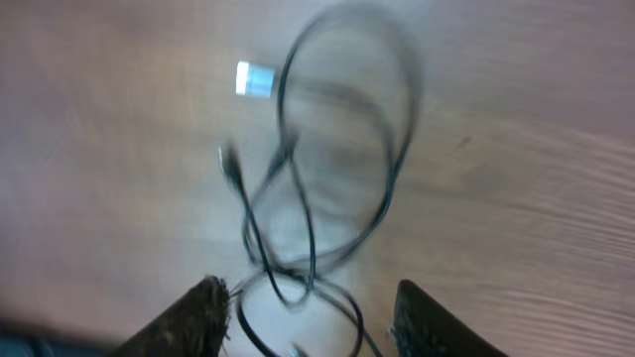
estimated depth of the spot at (457,60) = 266 mm
the spot at (286,309) distance to camera = 367 mm
the spot at (286,120) observed depth = 294 mm
